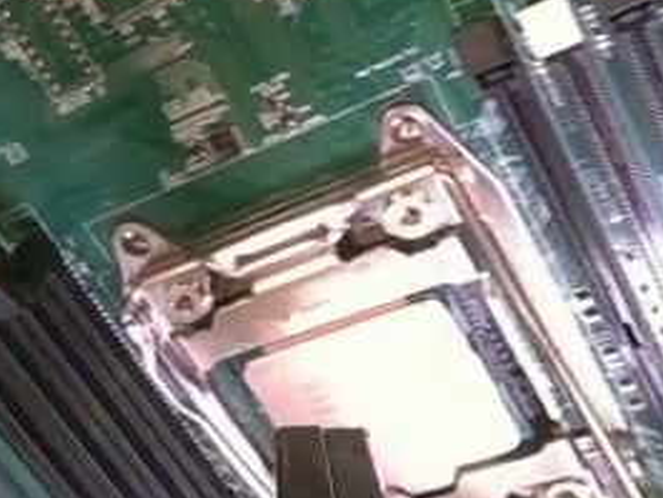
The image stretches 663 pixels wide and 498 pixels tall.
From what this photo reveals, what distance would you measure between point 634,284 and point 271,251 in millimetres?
63

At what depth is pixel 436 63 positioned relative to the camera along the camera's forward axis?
0.525 feet

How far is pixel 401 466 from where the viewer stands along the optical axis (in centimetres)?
19.9

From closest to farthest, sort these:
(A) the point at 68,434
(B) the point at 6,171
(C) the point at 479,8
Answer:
1. (C) the point at 479,8
2. (B) the point at 6,171
3. (A) the point at 68,434

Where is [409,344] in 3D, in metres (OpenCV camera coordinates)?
(0.014, 0.017, 0.182)

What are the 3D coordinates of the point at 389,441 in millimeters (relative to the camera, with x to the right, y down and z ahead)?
(11, 37, 195)

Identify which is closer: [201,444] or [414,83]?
[414,83]

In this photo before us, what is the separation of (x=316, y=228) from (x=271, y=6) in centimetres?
3.9

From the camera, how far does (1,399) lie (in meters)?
0.206

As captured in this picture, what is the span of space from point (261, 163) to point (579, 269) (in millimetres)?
58

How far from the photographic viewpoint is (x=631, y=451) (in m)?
0.198

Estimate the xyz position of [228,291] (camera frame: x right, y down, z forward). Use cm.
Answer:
(-1.9, 0.8, 18.4)

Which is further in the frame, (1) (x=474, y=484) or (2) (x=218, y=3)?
(1) (x=474, y=484)

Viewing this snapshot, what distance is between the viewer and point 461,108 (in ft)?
0.538

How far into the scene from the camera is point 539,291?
0.589 ft

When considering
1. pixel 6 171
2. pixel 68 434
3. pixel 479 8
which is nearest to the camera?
pixel 479 8

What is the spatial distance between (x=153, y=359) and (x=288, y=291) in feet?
0.115

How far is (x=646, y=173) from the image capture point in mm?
163

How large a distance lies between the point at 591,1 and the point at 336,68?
44 mm

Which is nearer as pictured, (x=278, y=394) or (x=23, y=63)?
(x=23, y=63)

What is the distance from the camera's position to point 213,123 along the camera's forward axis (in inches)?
6.71

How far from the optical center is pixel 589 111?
0.518 ft
